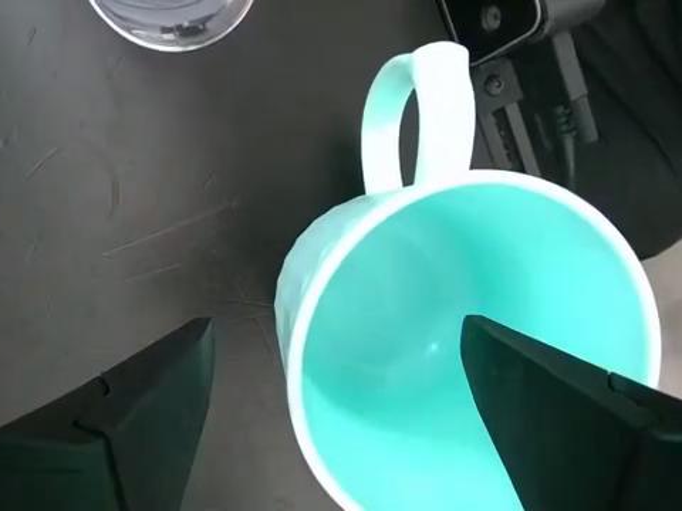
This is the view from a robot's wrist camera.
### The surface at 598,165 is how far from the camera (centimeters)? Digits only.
51.7

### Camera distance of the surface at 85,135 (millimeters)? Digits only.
168

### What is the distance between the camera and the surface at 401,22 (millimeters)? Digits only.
192

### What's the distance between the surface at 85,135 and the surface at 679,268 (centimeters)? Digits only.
143.8

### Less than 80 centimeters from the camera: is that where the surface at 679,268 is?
No.

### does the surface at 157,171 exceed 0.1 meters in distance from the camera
Yes.

